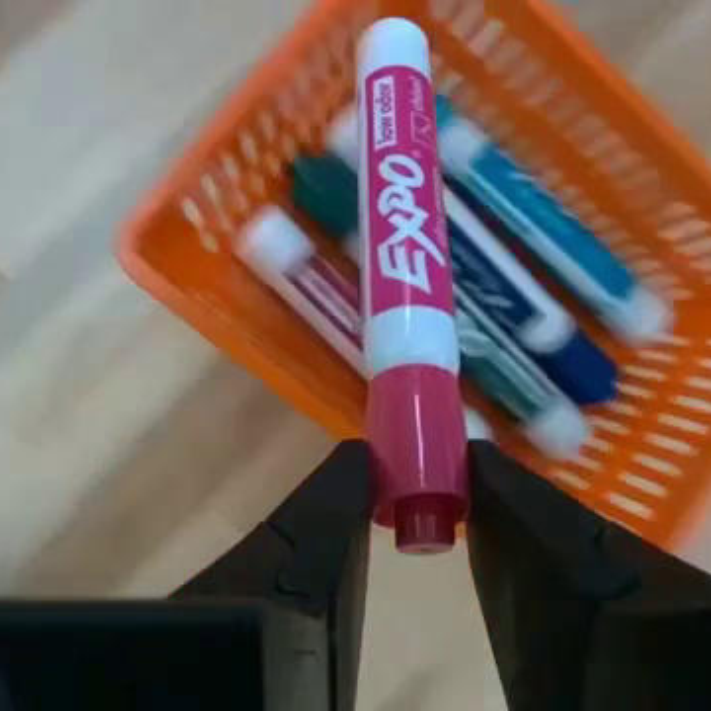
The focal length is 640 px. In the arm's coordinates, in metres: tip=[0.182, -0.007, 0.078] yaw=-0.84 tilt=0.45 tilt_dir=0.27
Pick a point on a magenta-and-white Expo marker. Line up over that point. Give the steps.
Magenta-and-white Expo marker: pixel (405, 257)
Spot straight below the gripper: (420, 473)
Offset right in the image ≈ -0.001 m
Offset up in the image ≈ 0.039 m
Image right, in the arm's axes = (cos(yaw), sin(yaw)) = (cos(-0.84), sin(-0.84)) = (0.667, -0.745)
Image up, in the arm's axes = (-sin(yaw), cos(yaw)) = (0.745, 0.667)
Move = offset right × image right + offset up × image up = -0.001 × (0.667, -0.745) + 0.039 × (0.745, 0.667) = (0.028, 0.027) m
Goal = tip + move = (0.182, -0.007) + (0.028, 0.027) = (0.210, 0.020) m
Distance to move = √(0.028² + 0.027²) = 0.039 m
Lined up before the move (within 0.02 m)? 0.039 ≥ 0.02, so no
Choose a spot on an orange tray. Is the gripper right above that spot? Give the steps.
Orange tray: pixel (674, 257)
Spot straight below the gripper: (420, 473)
Offset right in the image ≈ 0.097 m
Offset up in the image ≈ 0.054 m
Image right, in the arm's axes = (cos(yaw), sin(yaw)) = (cos(-0.84), sin(-0.84)) = (0.667, -0.745)
Image up, in the arm's axes = (-sin(yaw), cos(yaw)) = (0.745, 0.667)
Move = offset right × image right + offset up × image up = 0.097 × (0.667, -0.745) + 0.054 × (0.745, 0.667) = (0.105, -0.036) m
Goal = tip + move = (0.182, -0.007) + (0.105, -0.036) = (0.287, -0.043) m
Distance to move = √(0.105² + (-0.036)²) = 0.111 m
Lined up (within 0.02 m)? 0.111 ≥ 0.02, so no
